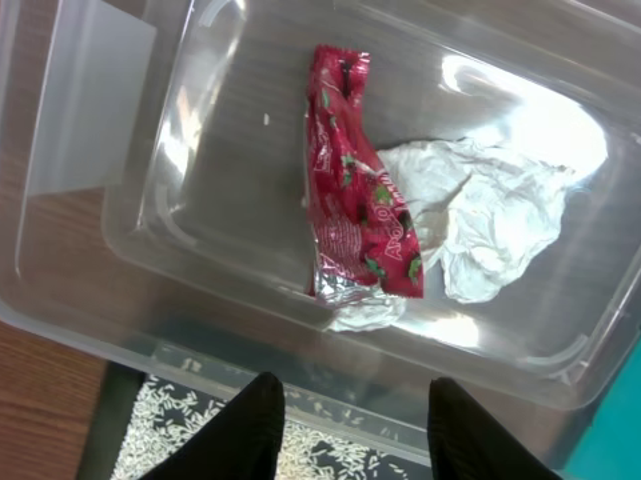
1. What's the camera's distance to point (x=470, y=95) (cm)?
Its depth is about 23.0cm.
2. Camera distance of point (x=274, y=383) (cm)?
Point (x=274, y=383) sits about 8.9cm away.
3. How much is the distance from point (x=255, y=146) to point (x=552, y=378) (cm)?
Around 23.2cm.
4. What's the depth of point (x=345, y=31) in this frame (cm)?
Point (x=345, y=31) sits about 23.0cm away.
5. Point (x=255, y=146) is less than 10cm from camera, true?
No.
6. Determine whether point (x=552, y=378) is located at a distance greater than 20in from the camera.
No.
